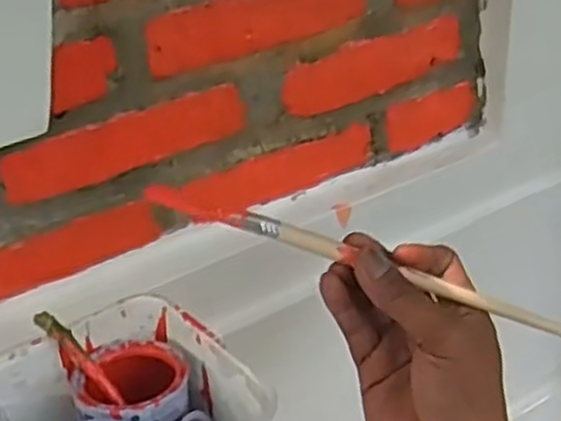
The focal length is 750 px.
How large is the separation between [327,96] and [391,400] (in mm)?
230

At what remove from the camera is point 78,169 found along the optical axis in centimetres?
48.6

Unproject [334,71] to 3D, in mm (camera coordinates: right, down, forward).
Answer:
(39, -99, 534)

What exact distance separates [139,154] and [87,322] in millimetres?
128

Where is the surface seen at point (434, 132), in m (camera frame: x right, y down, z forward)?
(0.126, -0.064, 0.607)

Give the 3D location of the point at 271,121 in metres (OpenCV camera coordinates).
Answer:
(-0.006, -0.063, 0.532)

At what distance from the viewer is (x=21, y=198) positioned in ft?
1.57

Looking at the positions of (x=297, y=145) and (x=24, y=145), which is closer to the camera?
(x=24, y=145)

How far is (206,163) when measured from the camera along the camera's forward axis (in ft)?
1.73

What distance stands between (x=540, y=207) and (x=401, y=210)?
0.463 ft

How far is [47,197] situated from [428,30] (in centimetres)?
29.6

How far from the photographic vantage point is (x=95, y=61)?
0.46 m

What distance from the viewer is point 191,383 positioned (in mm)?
414

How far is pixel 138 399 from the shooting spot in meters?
0.41

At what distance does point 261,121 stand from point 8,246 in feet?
0.59

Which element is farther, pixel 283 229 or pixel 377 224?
pixel 377 224

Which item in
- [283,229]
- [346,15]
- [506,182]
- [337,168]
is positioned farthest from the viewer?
[506,182]

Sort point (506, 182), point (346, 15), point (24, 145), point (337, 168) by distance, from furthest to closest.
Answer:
point (506, 182), point (337, 168), point (346, 15), point (24, 145)

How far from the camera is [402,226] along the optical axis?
76.4 cm

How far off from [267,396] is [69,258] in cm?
20.5

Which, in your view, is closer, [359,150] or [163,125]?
[163,125]

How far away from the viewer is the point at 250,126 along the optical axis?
0.53m

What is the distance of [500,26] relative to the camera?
0.56 m
